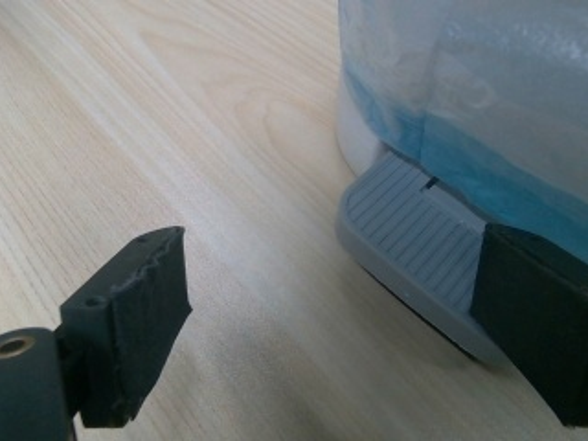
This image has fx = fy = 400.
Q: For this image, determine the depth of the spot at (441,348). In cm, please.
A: Roughly 12.1 cm from the viewpoint.
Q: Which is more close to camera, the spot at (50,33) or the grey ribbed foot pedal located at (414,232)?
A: That's the grey ribbed foot pedal located at (414,232).
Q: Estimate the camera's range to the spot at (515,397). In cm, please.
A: Maybe 11.4 cm.
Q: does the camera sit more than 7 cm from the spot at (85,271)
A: yes
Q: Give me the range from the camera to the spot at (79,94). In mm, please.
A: About 177 mm from the camera.
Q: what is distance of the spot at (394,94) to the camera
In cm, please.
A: Maybe 10.0 cm.
